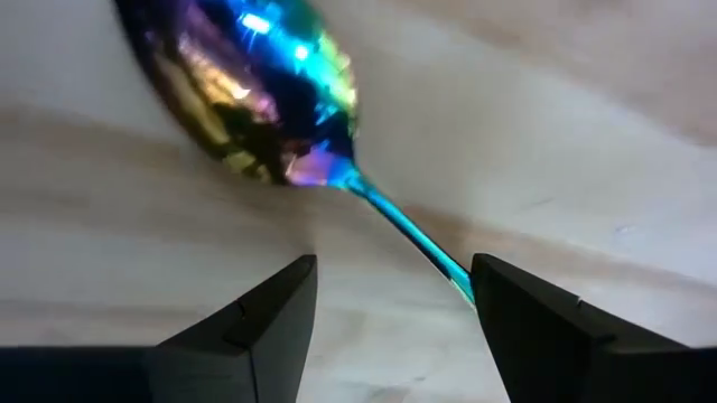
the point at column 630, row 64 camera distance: 8.5cm
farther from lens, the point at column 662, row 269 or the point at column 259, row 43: The point at column 662, row 269
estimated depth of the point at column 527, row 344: 7.6cm
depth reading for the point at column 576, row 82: 8.6cm
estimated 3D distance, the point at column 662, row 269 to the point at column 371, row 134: 12.2cm
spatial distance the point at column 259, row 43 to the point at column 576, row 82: 7.3cm
